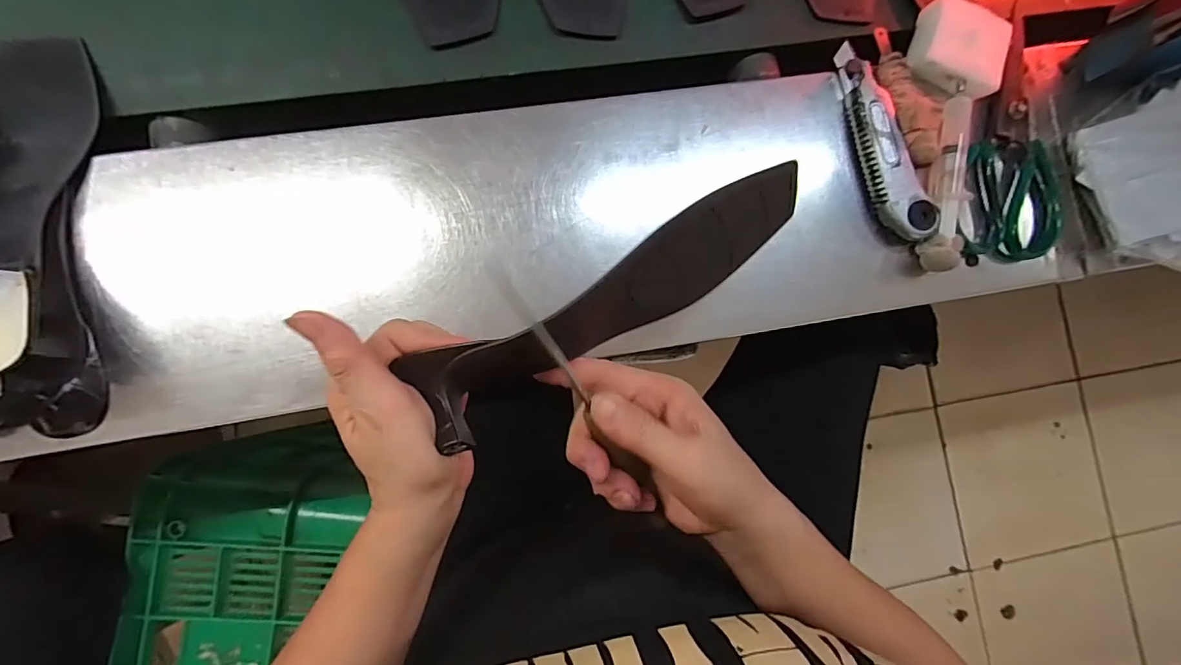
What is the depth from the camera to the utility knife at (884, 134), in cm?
40.5
